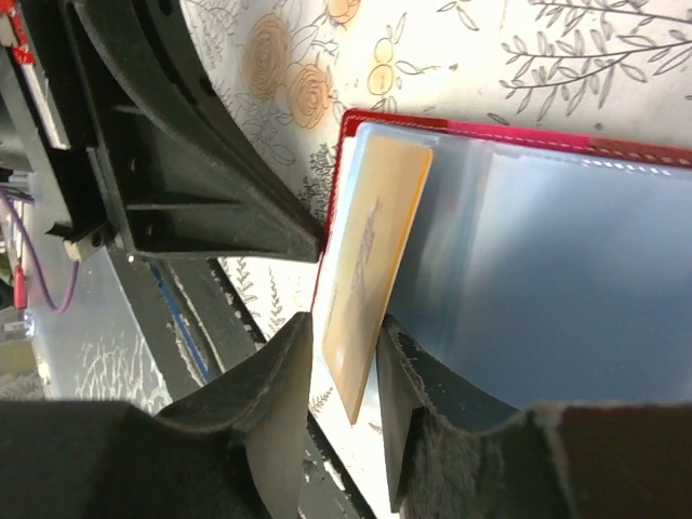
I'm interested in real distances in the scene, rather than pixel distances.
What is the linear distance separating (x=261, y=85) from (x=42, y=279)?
610mm

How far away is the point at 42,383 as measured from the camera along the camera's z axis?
0.748 metres

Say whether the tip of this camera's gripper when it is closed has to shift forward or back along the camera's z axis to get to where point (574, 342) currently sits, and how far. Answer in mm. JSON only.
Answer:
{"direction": "back", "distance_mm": 26}

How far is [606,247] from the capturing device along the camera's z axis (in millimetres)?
116

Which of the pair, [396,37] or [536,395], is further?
[396,37]

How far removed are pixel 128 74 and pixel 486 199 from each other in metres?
0.127

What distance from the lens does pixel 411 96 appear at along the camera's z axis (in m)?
0.162

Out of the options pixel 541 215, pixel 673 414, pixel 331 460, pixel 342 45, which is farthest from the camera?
pixel 331 460

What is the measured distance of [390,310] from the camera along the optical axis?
17.6 centimetres

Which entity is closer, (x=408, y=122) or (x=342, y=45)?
(x=408, y=122)

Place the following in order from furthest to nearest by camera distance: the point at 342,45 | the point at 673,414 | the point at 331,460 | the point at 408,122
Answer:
the point at 331,460
the point at 342,45
the point at 408,122
the point at 673,414

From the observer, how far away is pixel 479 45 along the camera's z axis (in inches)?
5.60

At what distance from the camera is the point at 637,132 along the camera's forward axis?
0.370 ft

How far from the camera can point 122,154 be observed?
0.180m

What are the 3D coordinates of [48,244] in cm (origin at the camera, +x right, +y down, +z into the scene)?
(-40.4, -2.0, 62.9)

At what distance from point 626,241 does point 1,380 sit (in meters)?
2.582

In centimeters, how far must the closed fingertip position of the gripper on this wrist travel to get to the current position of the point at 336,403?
7.0

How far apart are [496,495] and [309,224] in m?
0.156

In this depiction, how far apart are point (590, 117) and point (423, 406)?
91 mm

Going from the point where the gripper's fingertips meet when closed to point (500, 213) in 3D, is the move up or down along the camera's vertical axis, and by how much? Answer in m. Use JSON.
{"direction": "up", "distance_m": 0.034}

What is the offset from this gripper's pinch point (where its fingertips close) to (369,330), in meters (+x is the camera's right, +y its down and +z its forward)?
(0.008, 0.003, 0.005)

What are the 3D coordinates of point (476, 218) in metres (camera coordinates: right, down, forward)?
(0.040, -0.012, 0.144)

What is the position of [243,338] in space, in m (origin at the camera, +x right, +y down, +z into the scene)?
(-0.057, 0.044, 0.259)

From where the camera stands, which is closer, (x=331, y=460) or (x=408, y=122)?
(x=408, y=122)

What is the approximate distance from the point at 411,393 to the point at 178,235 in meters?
0.152

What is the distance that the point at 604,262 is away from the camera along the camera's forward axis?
117mm

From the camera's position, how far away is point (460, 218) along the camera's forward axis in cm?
14.9
